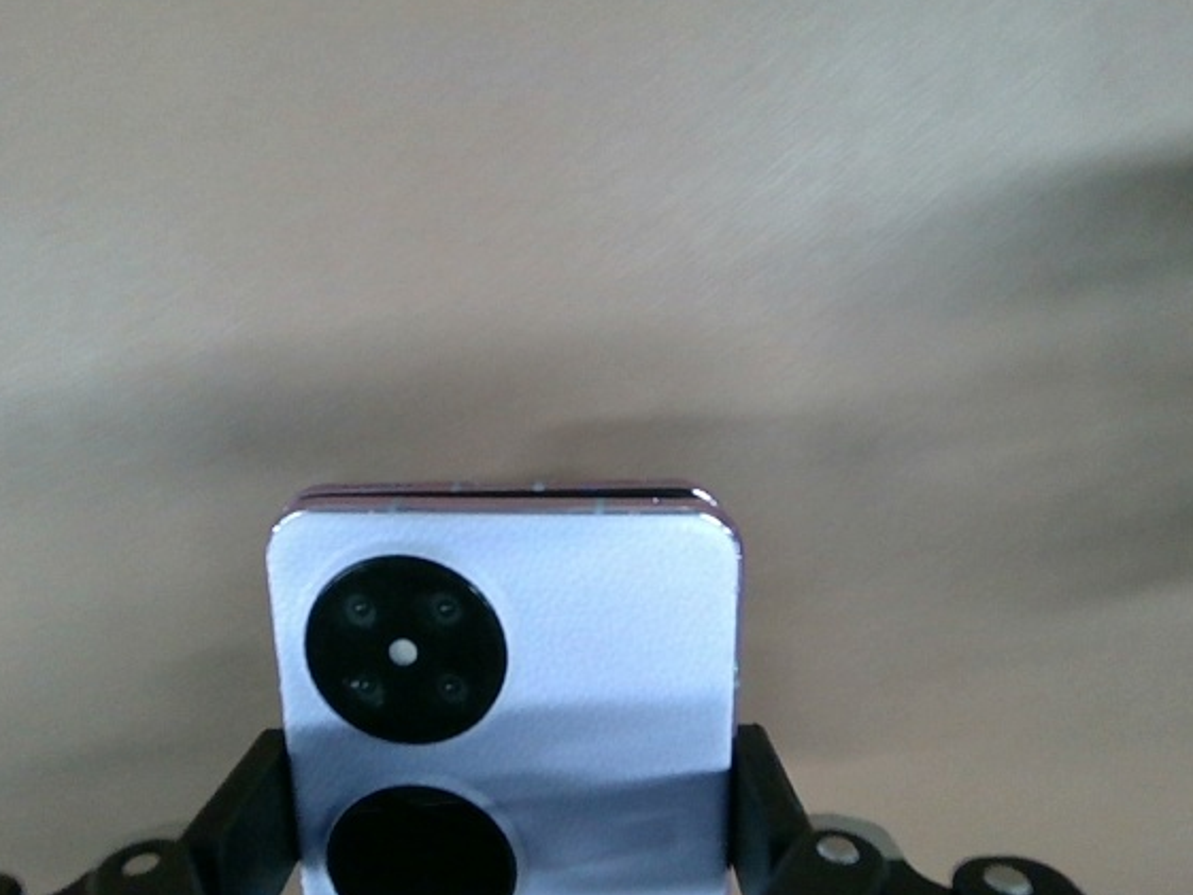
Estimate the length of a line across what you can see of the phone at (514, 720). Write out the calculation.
Real span ≈ 7.1 cm
Opposite edges: (283, 720), (734, 720)
Span in the image = 734 - 283 = 451 px
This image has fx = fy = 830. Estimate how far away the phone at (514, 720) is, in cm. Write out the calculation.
Depth = focal length · real span / span in the image = 830 · 7.1 / 451 = 13.1 cm
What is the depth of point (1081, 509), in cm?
19.2
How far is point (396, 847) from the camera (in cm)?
13.3
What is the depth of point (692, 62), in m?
0.177
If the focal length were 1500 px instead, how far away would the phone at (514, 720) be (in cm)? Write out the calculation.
Depth = focal length · real span / span in the image = 1500 · 7.1 / 451 = 23.6 cm
